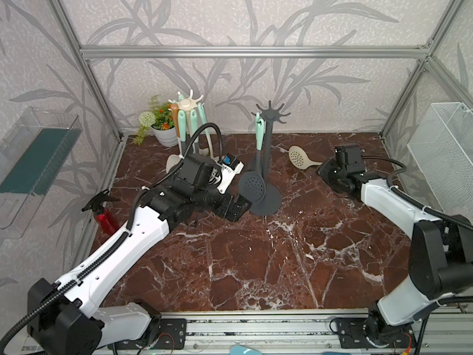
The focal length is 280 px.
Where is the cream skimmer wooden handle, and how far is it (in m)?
(175, 107), 0.727 m
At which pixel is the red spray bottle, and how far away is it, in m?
(97, 204), 0.834 m
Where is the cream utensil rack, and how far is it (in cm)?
(188, 104), 74.3 cm
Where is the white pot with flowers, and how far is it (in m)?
(162, 126), 1.097 m
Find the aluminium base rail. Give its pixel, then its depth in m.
(274, 331), 0.764 m
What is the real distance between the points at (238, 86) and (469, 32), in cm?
73.7
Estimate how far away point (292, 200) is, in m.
1.018
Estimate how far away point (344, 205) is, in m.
1.011
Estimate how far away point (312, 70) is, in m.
1.045
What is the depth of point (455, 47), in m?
0.873
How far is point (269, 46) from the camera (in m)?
0.963
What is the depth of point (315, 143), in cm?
119.5
